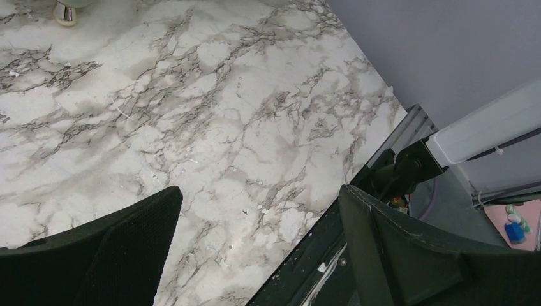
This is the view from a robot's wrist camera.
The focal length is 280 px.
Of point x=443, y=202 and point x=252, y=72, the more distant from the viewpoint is point x=443, y=202.
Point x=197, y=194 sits 38.2cm from the camera.
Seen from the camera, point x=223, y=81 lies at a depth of 46.2cm.
